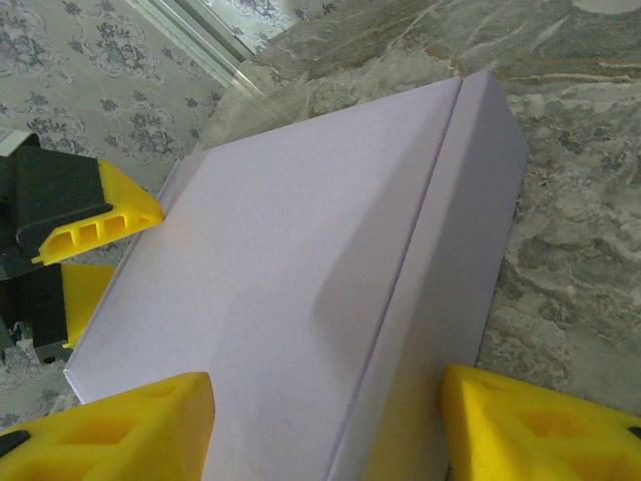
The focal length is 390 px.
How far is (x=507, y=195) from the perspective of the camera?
0.383ft

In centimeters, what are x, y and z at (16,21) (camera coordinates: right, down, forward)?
(-25.6, -18.4, 32.6)

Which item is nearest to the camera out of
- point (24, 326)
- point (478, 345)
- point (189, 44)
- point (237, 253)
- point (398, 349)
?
point (398, 349)

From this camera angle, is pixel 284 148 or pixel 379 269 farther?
pixel 284 148

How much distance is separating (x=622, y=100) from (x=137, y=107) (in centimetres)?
39.8

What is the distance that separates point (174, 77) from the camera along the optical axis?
1.353 feet

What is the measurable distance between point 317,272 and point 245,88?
0.30m

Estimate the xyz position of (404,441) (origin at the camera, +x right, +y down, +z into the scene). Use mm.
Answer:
(18, 44, 86)

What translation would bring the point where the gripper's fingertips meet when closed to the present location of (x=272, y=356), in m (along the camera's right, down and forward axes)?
(-0.014, -0.004, 0.013)

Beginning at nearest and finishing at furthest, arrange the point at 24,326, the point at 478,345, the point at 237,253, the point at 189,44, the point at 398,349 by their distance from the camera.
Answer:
1. the point at 398,349
2. the point at 478,345
3. the point at 237,253
4. the point at 24,326
5. the point at 189,44

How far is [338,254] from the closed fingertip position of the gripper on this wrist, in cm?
3.5

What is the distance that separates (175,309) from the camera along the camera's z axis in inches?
6.16

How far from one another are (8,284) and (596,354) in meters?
0.26

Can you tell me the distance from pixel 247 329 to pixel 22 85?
35.1 cm

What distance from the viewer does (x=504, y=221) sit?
0.381 ft

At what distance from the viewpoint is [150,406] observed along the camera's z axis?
0.07 meters

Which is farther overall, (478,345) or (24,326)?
(24,326)

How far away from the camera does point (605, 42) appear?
0.426 feet

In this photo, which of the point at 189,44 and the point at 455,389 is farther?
the point at 189,44

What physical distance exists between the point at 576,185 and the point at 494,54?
7.9 centimetres

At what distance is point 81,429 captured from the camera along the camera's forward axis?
0.226 ft

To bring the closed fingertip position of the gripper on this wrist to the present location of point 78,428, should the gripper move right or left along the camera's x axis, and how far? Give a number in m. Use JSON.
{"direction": "left", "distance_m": 0.044}

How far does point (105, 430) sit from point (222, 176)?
13.2cm

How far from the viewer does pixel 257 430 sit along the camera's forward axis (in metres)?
0.10

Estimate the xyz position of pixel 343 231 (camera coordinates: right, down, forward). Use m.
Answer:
(0.006, -0.003, 0.110)

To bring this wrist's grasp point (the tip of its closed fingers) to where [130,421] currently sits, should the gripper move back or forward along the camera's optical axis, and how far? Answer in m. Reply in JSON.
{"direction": "back", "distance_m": 0.023}

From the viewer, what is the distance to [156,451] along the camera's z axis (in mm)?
66
